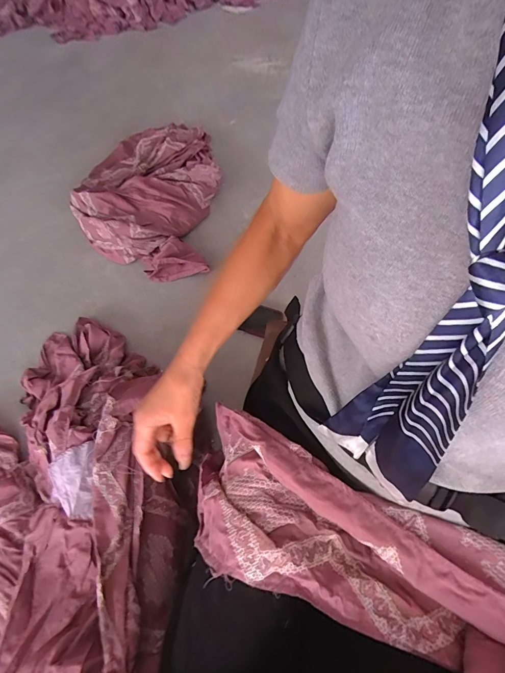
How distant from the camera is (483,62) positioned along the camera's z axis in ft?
0.48

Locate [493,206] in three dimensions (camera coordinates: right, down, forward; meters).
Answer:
(0.101, -0.055, 0.150)

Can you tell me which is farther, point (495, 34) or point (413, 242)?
point (413, 242)

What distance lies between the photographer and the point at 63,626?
1.527ft

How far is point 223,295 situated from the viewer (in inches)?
15.42

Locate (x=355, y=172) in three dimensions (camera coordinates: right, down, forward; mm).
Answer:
(59, -93, 204)

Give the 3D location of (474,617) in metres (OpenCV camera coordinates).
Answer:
(0.194, 0.245, 0.312)

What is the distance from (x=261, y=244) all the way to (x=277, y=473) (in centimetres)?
24.3

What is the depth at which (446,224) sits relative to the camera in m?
0.18

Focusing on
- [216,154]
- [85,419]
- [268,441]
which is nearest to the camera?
[268,441]

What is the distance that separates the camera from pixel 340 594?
1.095ft

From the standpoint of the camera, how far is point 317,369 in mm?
349

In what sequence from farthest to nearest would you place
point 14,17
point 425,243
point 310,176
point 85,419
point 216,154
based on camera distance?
1. point 14,17
2. point 216,154
3. point 85,419
4. point 310,176
5. point 425,243

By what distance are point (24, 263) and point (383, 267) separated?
109.5 cm

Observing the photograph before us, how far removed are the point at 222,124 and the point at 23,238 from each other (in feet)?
2.45

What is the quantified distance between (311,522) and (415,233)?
300 mm

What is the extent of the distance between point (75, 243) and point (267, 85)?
39.92 inches

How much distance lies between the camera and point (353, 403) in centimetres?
30.2

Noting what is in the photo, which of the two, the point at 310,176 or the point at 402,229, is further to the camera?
the point at 310,176

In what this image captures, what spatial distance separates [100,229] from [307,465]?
82.4 cm

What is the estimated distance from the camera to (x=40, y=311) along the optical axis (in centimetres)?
85.8

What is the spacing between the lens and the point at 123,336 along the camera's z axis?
0.83m
